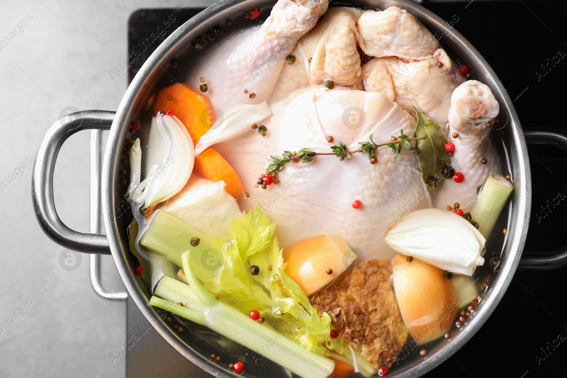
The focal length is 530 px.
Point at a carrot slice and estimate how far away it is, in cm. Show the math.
Position in the image: (187, 108)
Edge pixels: (162, 89), (210, 127)
Size in the image = sqrt((210 - 162)^2 + (127 - 89)^2) = 61 px
Real size ≈ 4.0 cm
Distance = focal length * real size / size in the image = 530 * 4.0 / 61 = 34.8 cm
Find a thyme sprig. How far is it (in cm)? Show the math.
Position in the image: (342, 151)
Edge pixels: (268, 166), (425, 137)
Size in the image = sqrt((425 - 268)^2 + (166 - 137)^2) = 160 px
Real size ≈ 9.4 cm
Distance = focal length * real size / size in the image = 530 * 9.4 / 160 = 31.1 cm
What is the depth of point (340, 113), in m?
0.32
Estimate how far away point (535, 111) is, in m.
0.40
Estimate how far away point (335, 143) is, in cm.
32.1
